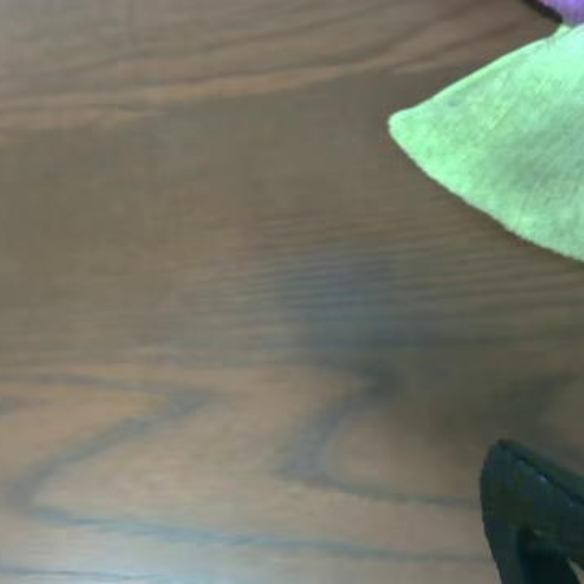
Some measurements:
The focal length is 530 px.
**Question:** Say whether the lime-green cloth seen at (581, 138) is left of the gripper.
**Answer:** No.

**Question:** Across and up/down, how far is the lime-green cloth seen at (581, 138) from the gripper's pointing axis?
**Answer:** Right by 16.2 centimetres / up by 3.6 centimetres.

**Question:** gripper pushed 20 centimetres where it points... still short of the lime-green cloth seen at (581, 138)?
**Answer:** No.

